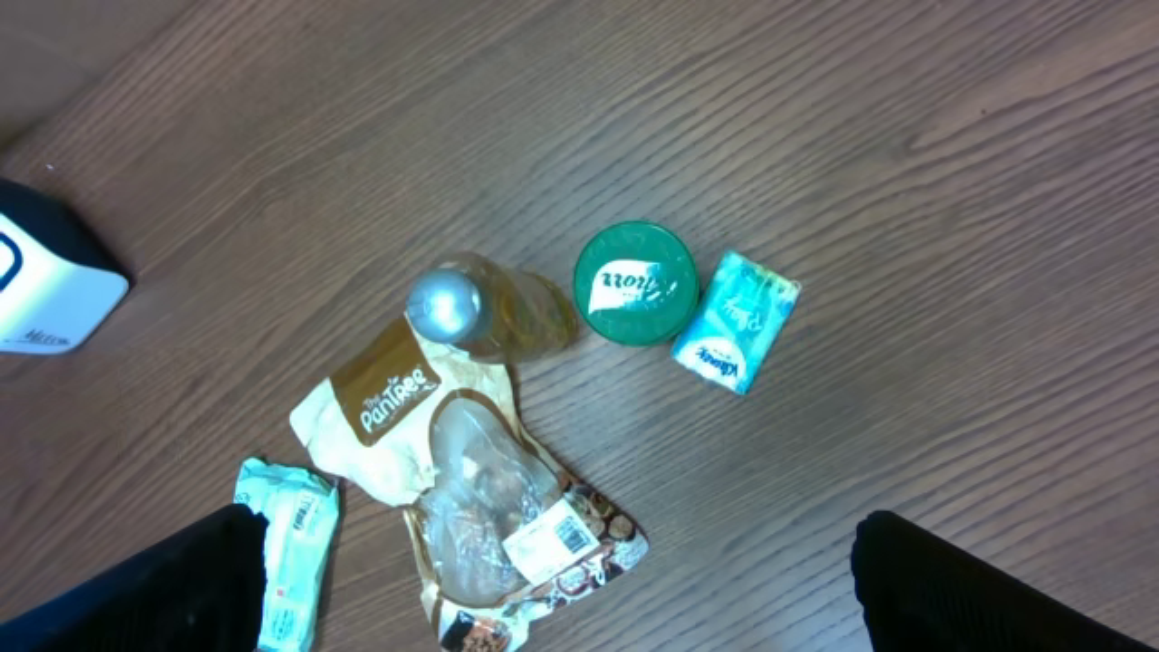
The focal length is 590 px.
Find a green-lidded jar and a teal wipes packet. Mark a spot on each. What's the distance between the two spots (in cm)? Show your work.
Green-lidded jar: pixel (638, 283), depth ≈ 29.9 cm
Teal wipes packet: pixel (721, 346), depth ≈ 35.2 cm
Difference across the image ≈ 6.5 cm
Depth difference = 35.2 - 29.9 = 5.3 cm
Distance = √(difference across the image² + depth difference²) = √(6.5² + 5.3²) = 8.4 cm
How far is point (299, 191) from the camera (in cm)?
43.4
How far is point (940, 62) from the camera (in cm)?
35.6
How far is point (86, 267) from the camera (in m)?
0.420
